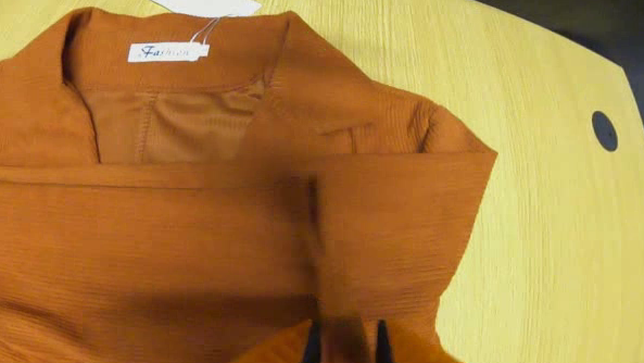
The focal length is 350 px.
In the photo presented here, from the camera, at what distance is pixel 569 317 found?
0.734ft

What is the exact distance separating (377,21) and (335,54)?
5.3 centimetres

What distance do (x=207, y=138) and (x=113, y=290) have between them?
4.50 inches

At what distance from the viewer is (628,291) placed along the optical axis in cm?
25.4

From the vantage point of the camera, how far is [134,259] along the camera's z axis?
0.542 ft

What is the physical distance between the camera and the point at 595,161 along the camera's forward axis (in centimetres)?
26.8

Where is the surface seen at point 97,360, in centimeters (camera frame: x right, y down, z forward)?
(-13.2, 11.2, 14.2)

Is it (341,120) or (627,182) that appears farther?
(627,182)

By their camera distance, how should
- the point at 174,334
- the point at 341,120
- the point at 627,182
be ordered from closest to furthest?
the point at 174,334, the point at 341,120, the point at 627,182

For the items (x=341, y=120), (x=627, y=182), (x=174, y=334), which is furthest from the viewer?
(x=627, y=182)

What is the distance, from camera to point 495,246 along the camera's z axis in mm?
218

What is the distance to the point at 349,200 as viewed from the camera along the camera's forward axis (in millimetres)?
190

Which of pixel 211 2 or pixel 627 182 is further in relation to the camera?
pixel 627 182

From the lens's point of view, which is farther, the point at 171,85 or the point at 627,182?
the point at 627,182

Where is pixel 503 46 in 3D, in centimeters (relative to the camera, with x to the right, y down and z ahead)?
(16.1, -14.2, 26.2)

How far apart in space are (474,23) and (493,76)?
63 mm

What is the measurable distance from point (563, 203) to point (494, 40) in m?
0.17

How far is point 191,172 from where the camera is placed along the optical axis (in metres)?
0.18

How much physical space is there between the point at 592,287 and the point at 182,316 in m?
0.34

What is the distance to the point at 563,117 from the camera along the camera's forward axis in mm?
264

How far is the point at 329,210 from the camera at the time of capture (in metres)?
0.19

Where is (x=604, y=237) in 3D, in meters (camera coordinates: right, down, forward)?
(0.275, 0.062, 0.254)

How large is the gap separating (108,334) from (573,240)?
13.90 inches
